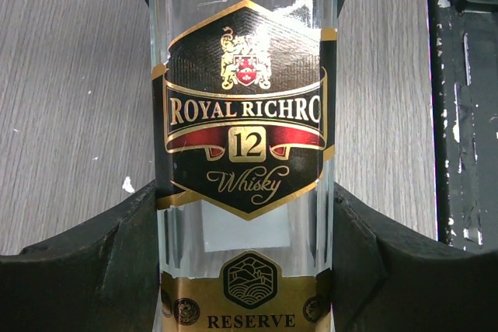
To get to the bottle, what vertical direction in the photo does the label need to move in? up
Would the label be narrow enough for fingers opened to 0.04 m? No
